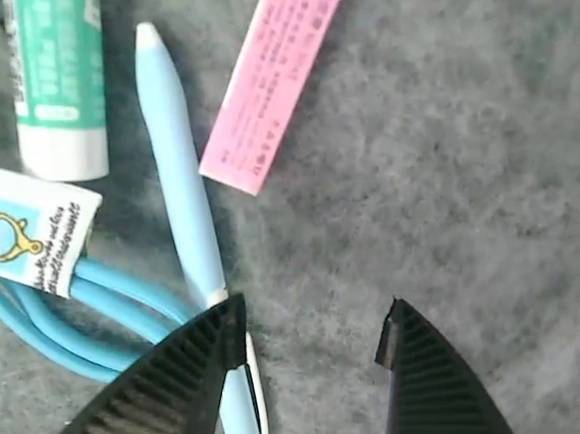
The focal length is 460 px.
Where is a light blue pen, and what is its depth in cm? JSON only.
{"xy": [163, 102], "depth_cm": 11.4}
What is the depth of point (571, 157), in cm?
12.5
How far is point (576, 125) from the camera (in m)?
0.123
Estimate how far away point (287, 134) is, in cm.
12.3
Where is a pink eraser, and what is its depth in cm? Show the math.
Pixel: (287, 30)
Edge pixels: (234, 69), (299, 96)
Size in the image = sqrt((299 - 234)^2 + (96 - 69)^2) = 70 px
Physical size: about 1.6 cm
Distance = focal length * physical size / size in the image = 460 * 1.6 / 70 = 10.5 cm
